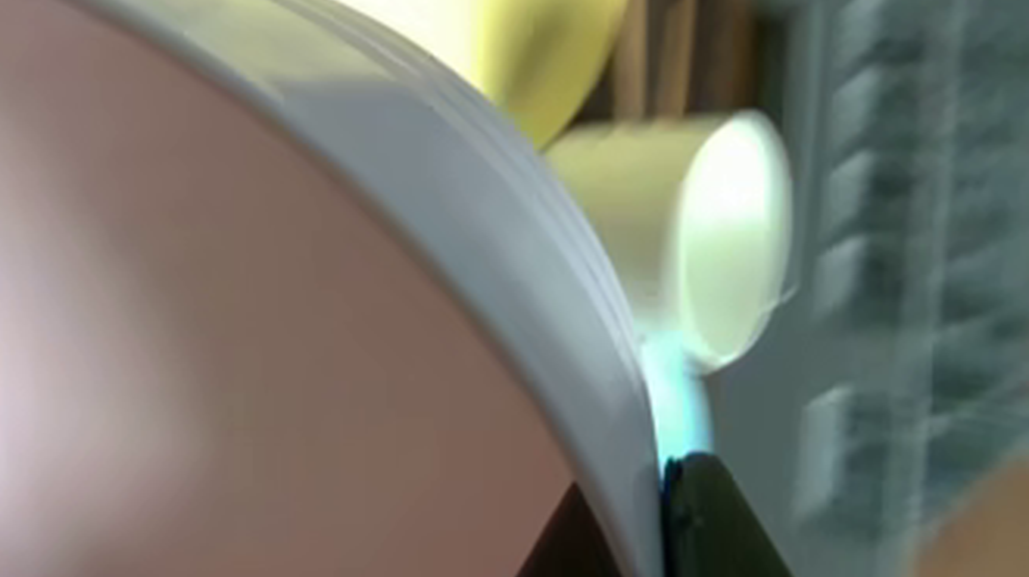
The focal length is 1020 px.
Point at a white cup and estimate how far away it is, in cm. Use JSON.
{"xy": [678, 185], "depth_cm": 29.5}
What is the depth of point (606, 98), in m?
0.400
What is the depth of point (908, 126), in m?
0.463
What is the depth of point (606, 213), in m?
0.307
